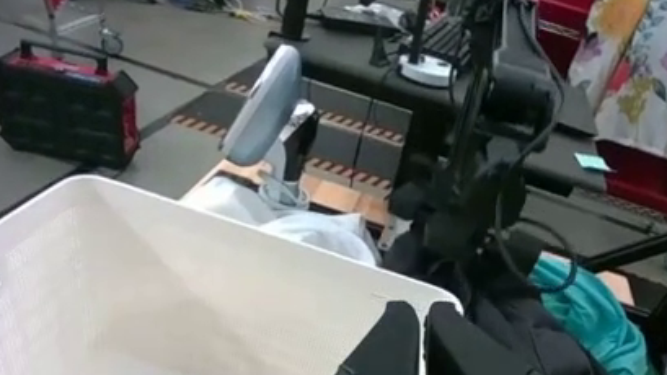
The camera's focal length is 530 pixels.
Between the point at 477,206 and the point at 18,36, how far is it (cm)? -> Roughly 338 centimeters.
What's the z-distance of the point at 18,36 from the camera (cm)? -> Roughly 316 centimeters.
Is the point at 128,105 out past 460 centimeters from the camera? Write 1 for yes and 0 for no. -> 0
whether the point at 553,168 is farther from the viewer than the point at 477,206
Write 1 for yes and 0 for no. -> 1
